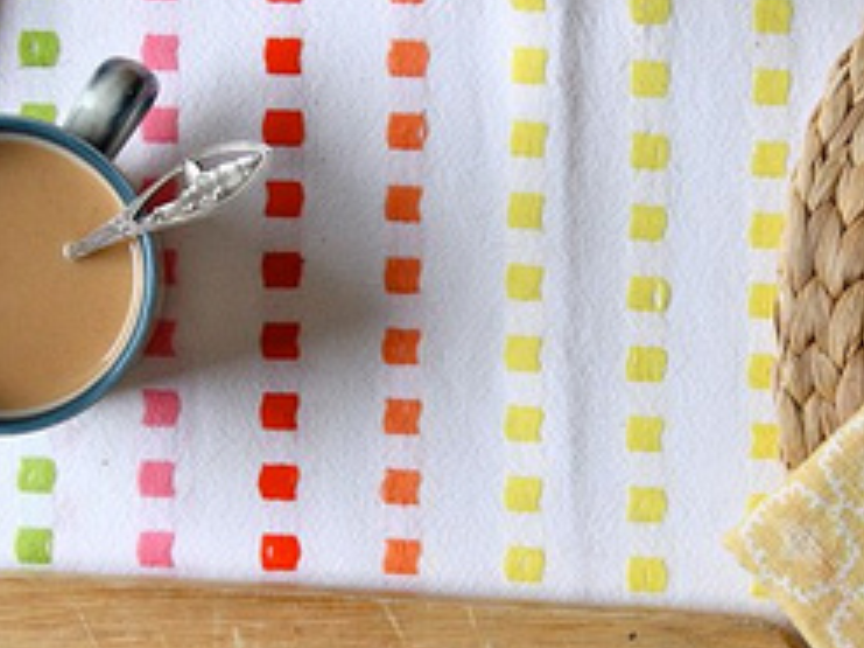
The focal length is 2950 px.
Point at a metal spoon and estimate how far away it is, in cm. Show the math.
Location: (180, 194)
Opposite edges: (68, 257), (267, 148)
Apparent size = √((267 - 68)² + (257 - 148)²) = 227 px
True size ≈ 6.1 cm
Depth = focal length × true size / apparent size = 2950 × 6.1 / 227 = 79.3 cm
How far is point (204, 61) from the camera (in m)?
0.83
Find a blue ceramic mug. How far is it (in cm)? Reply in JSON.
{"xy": [1, 264], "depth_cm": 80.3}
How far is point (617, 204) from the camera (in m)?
0.84
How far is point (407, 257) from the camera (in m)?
0.84
